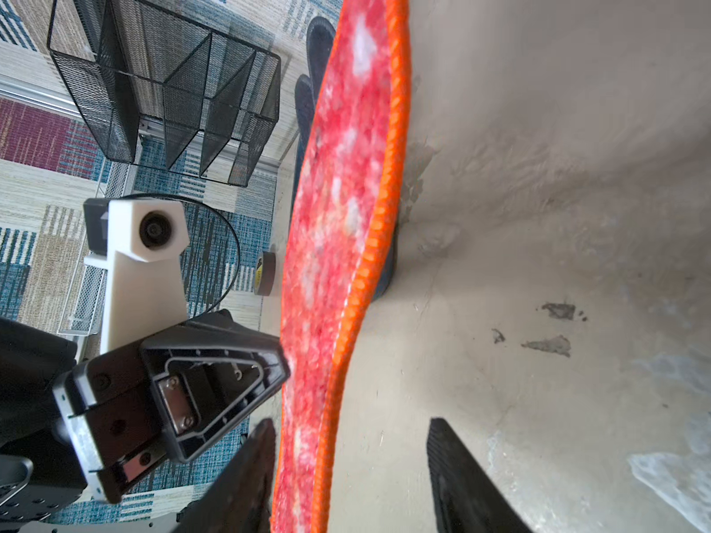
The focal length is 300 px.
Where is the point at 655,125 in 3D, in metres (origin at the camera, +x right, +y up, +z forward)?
(0.131, 0.058, 0.132)

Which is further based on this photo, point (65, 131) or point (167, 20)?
point (65, 131)

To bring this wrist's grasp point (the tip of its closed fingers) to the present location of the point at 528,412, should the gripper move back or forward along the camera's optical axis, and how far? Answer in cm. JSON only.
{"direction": "forward", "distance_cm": 6.8}

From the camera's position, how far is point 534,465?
15.7 cm

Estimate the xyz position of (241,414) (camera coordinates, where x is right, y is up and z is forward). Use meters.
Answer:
(-0.062, -0.075, 0.164)

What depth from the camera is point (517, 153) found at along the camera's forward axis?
0.19 meters

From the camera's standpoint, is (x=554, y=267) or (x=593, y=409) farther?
(x=554, y=267)

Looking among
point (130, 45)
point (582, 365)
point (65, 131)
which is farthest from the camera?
point (65, 131)

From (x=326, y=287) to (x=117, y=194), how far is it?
0.84 metres

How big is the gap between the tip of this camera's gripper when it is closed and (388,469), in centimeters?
20.0

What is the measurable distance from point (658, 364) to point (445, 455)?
0.11 metres

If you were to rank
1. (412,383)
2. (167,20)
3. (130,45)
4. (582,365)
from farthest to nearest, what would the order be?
(130,45), (167,20), (412,383), (582,365)

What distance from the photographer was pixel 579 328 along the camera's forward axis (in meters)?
0.15

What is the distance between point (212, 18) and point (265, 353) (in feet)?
1.96

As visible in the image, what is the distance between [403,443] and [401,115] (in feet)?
0.78

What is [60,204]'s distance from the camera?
27.20 inches

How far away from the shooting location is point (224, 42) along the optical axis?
541 millimetres

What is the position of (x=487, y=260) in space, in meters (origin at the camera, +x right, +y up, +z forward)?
(0.087, 0.003, 0.198)

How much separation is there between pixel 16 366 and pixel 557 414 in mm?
305

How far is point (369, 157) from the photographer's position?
9.6cm

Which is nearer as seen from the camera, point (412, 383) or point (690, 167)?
point (690, 167)

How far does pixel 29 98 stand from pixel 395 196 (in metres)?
1.02

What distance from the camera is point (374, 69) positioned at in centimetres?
9.8

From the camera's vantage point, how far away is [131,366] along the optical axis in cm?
16.0

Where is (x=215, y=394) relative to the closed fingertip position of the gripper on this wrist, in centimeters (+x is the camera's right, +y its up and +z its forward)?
(-8.2, -2.0, 8.0)

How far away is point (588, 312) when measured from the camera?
14.5 cm

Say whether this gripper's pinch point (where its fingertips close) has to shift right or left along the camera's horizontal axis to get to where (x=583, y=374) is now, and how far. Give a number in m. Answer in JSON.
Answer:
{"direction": "right", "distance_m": 0.109}
